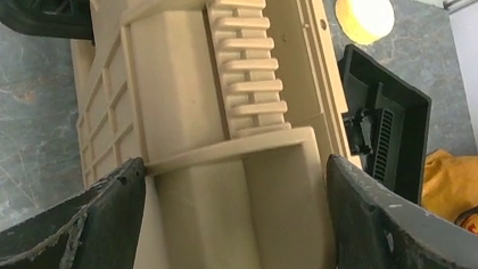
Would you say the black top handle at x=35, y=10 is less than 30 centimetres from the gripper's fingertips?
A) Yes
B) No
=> A
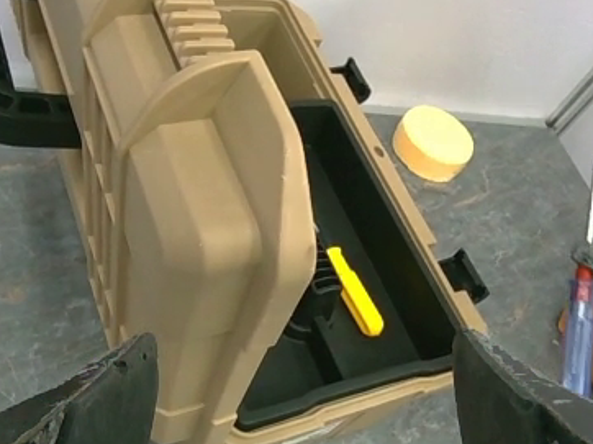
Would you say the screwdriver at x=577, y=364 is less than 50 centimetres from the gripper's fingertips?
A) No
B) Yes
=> B
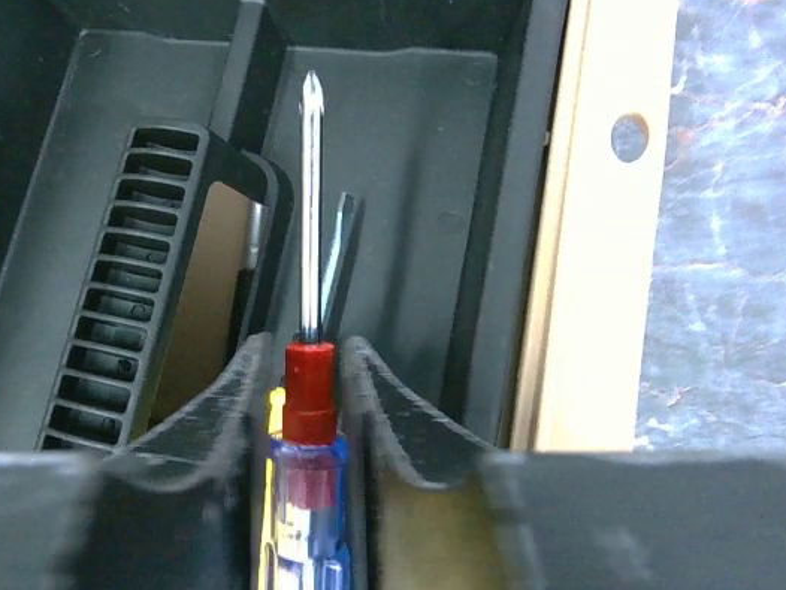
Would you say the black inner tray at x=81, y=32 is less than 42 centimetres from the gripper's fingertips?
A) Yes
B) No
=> A
